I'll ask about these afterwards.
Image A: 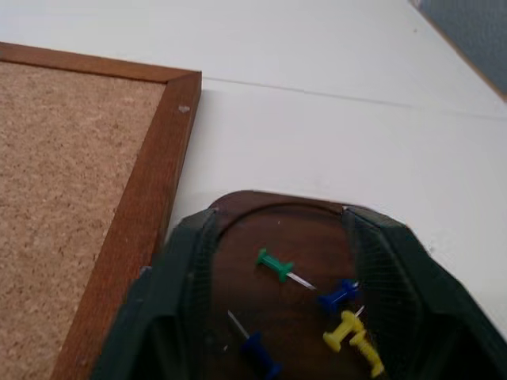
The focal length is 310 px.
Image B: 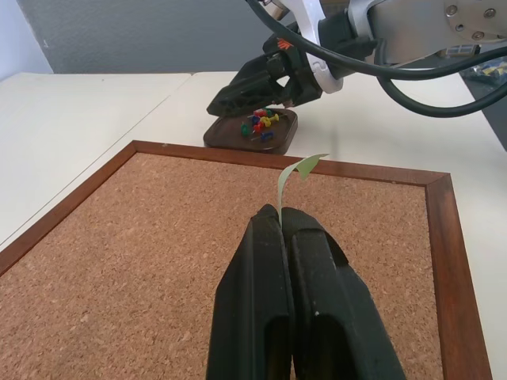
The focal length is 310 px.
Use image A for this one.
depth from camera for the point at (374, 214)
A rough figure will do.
9 centimetres from the camera.

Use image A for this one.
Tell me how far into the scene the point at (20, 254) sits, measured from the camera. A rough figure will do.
Close to 11 centimetres.

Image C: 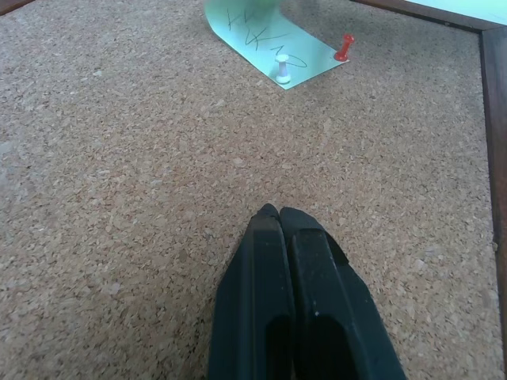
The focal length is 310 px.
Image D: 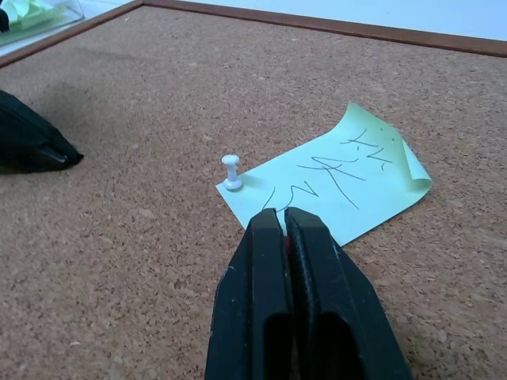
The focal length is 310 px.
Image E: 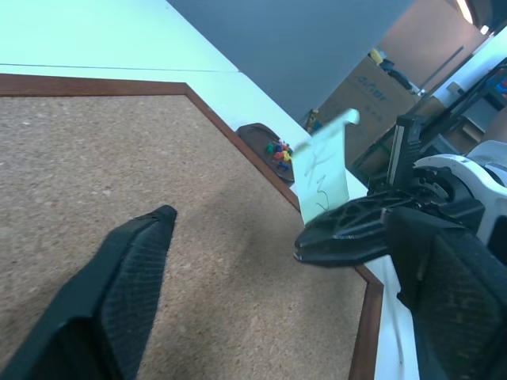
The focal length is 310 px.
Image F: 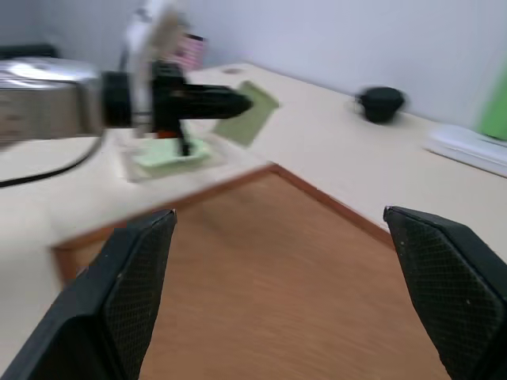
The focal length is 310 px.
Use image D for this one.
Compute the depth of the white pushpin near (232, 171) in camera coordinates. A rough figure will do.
Depth: 12 centimetres.

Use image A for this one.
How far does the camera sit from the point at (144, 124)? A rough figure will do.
Maybe 17 centimetres.

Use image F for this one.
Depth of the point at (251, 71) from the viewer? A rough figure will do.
I'd estimate 87 centimetres.

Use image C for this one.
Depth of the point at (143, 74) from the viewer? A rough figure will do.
15 centimetres.

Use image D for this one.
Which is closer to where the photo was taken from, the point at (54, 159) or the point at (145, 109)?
That would be the point at (54, 159).

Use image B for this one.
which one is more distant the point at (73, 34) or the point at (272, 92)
The point at (73, 34), I'd say.

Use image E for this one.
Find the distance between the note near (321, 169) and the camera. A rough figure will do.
The camera is 19 centimetres from the note near (321, 169).

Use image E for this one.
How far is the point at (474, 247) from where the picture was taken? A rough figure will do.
Approximately 7 centimetres.

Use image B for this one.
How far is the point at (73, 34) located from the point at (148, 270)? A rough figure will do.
Approximately 71 centimetres.

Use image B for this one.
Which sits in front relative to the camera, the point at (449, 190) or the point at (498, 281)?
Going with the point at (498, 281).

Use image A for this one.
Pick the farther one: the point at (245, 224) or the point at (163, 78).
The point at (163, 78) is the more distant one.

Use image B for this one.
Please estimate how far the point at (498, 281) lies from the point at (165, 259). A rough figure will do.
I get 19 centimetres.

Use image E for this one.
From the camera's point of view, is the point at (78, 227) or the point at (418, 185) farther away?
It's the point at (418, 185).

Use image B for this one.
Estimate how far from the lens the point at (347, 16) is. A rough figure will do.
21 centimetres, roughly.

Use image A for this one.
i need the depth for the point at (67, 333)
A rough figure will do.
Close to 10 centimetres.

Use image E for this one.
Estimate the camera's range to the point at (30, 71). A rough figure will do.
That's 20 centimetres.

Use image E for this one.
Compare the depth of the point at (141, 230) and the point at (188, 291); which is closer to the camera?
Closer: the point at (141, 230)

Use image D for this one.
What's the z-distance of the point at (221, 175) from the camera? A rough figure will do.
The point at (221, 175) sits about 13 centimetres away.

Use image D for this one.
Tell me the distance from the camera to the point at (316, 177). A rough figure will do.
Roughly 13 centimetres.

